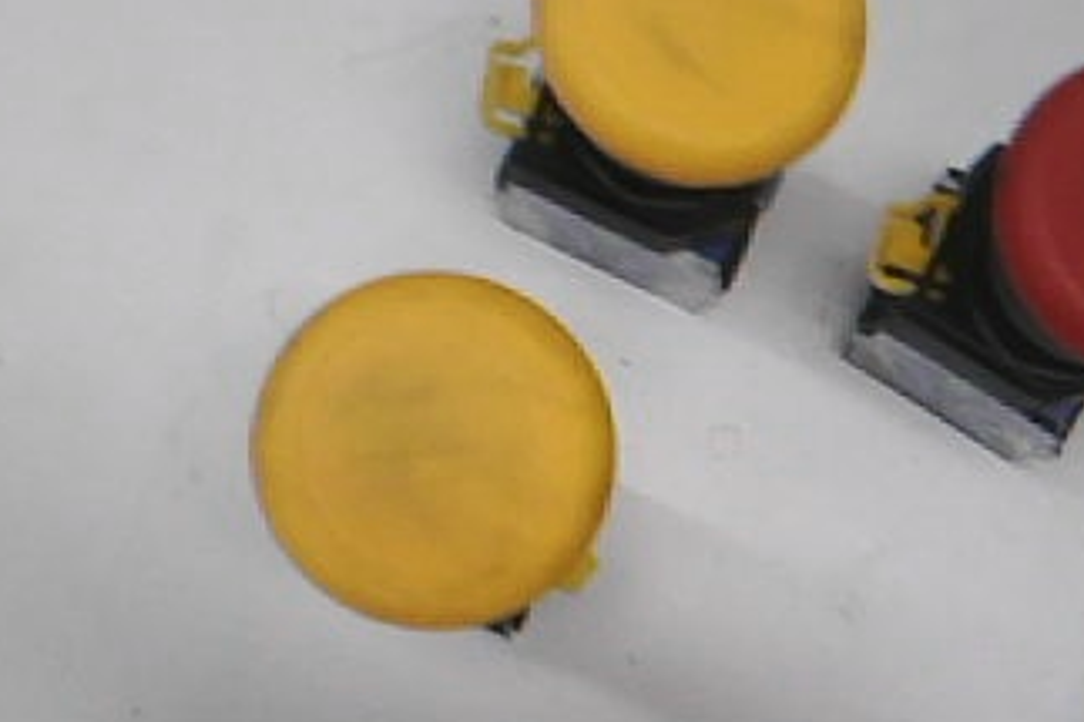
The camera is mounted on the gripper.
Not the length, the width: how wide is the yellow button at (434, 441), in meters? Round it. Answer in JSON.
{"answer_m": 0.04}
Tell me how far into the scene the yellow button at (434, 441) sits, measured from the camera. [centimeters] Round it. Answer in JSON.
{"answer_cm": 17}
